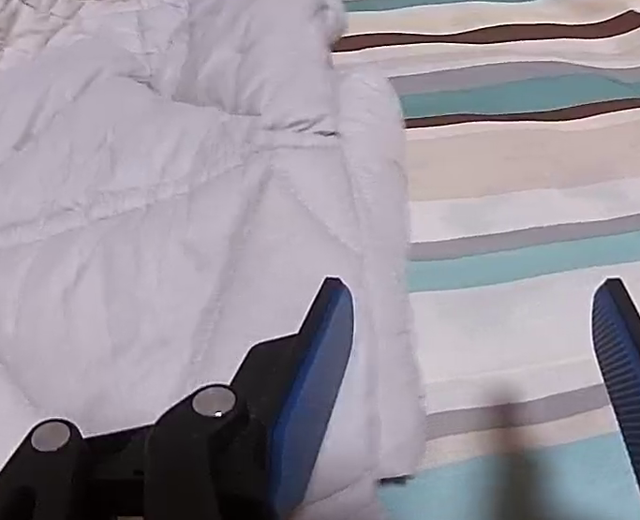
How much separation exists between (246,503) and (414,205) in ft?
0.576

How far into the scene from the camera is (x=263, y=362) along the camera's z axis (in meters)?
0.101

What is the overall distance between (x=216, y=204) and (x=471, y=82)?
0.173m

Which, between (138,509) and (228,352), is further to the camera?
(228,352)

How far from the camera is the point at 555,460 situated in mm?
154

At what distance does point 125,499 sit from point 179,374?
2.49 inches

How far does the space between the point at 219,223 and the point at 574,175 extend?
153 mm

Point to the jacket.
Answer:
(95, 200)

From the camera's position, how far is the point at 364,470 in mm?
119

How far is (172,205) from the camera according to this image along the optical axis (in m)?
0.177

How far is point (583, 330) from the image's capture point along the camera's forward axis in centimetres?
18.1

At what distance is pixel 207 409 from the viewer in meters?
0.086

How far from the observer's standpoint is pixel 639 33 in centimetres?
29.3

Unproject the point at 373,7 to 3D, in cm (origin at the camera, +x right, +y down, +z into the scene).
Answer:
(3.1, -16.4, 35.5)

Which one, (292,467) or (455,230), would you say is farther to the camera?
(455,230)

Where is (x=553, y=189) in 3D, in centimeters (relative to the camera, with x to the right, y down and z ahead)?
(9.7, -2.8, 22.7)

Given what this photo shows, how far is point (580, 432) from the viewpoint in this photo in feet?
0.518

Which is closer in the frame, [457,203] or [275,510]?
[275,510]
